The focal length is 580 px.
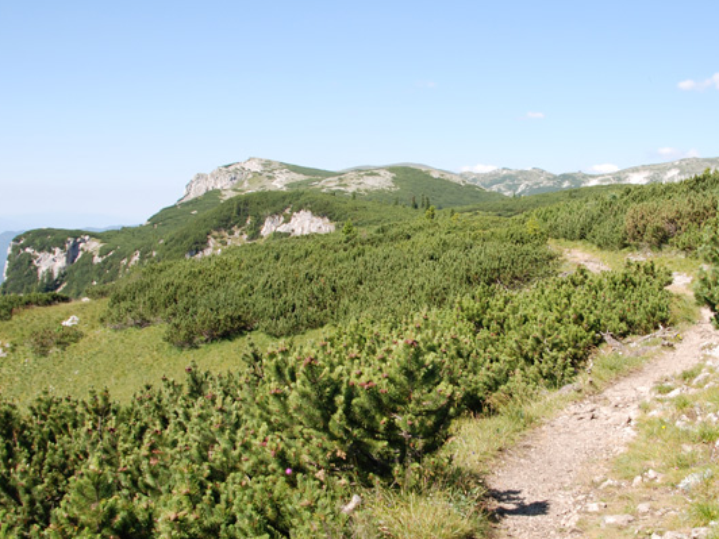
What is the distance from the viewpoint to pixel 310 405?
571 cm

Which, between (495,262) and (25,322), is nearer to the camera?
(495,262)

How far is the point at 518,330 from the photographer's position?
12835 mm

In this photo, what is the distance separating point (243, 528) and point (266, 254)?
36.6 meters

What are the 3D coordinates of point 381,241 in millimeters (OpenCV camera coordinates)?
(1684, -1861, 39124)

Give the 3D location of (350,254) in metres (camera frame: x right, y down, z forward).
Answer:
(-0.35, -0.86, 35.80)

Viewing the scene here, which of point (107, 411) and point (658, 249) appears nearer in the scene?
point (107, 411)

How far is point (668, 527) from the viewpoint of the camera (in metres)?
5.10

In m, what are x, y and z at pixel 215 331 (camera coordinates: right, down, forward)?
(-6.93, 3.13, 30.03)

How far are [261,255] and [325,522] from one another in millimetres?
36100

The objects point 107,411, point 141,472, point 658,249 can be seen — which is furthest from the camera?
point 658,249

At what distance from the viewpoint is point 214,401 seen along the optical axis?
7.65 meters

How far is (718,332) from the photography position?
38.0 ft

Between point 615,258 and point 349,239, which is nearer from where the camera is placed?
point 615,258

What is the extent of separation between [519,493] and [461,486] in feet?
3.93

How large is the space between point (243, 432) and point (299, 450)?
676 mm

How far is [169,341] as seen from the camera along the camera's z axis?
3015 centimetres

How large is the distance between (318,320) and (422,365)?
23194 millimetres

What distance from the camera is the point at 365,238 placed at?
40044 millimetres

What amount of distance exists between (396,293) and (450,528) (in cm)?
2194

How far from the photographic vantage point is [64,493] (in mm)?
6206

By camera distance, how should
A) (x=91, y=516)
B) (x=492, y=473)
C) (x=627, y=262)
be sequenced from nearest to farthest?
1. (x=91, y=516)
2. (x=492, y=473)
3. (x=627, y=262)

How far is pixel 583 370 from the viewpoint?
11.6 m
